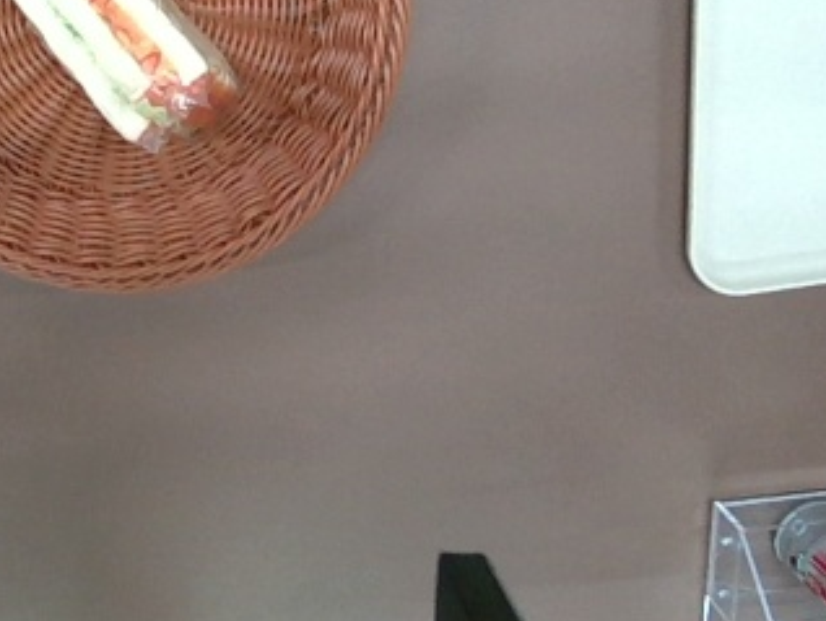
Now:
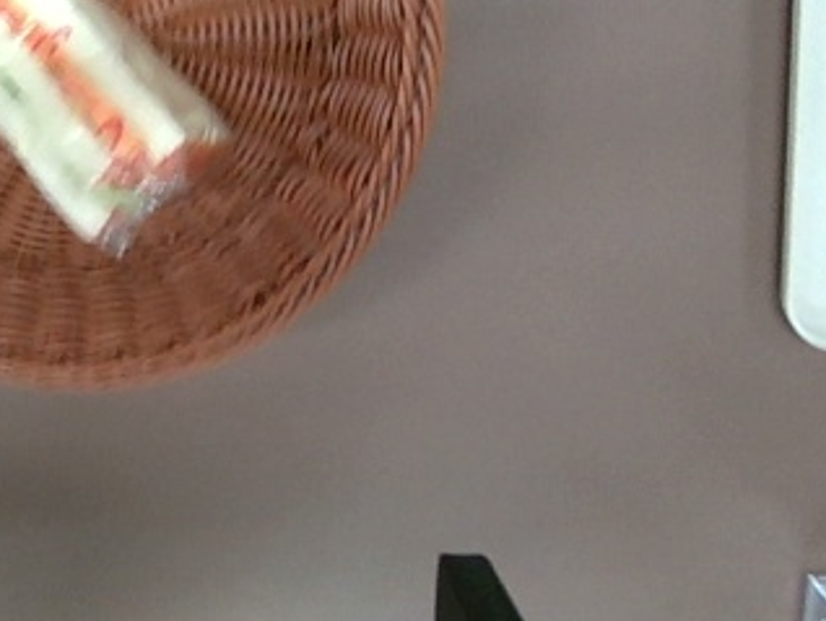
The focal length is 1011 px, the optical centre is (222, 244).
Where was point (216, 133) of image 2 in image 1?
[229, 81]
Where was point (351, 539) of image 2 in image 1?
[326, 450]
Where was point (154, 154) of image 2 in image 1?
[183, 79]
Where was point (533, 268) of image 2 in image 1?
[483, 217]
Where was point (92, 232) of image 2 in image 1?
[132, 137]
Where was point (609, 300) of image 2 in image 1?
[545, 246]
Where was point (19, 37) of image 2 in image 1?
out of view
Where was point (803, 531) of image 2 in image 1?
[710, 459]
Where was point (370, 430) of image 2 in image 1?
[344, 352]
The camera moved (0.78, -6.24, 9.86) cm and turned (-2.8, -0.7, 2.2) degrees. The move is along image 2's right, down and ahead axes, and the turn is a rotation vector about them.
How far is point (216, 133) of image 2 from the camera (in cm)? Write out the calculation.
Match in image 1: (229, 81)
Lens distortion: small
Without the rotation = (229, 81) rotated by (2.8, 0.7, -2.2) degrees = (234, 29)
Disparity in y = 29 - 133 = -104 px
Pixels from centre = 29 - 244 = -215 px
Depth = (focal length · move down - pixels from centre · move ahead) / disparity = (1011 · (-6.24) - (-215) · 9.86) / (-104) = (-6308.64 - (-2119.9)) / (-104) = -4188.74 / (-104) = 40.3 cm
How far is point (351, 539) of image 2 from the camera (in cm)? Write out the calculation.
Match in image 1: (326, 450)
Lens distortion: small
Without the rotation = (326, 450) rotated by (2.8, 0.7, -2.2) degrees = (344, 395)
Disparity in y = 395 - 539 = -144 px
Pixels from centre = 395 - 244 = 151 px
Depth = (focal length · move down - pixels from centre · move ahead) / disparity = (1011 · (-6.24) - 151 · 9.86) / (-144) = (-6308.64 - 1488.86) / (-144) = -7797.5 / (-144) = 54.1 cm
